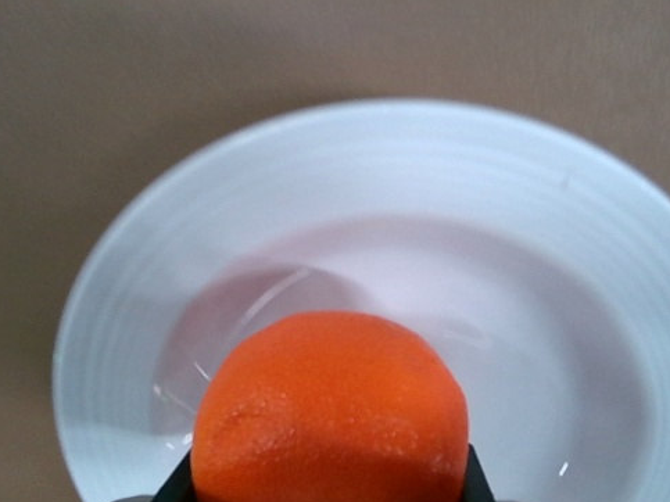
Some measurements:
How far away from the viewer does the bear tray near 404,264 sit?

Not in this picture.

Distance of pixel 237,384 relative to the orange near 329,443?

2.5 cm.

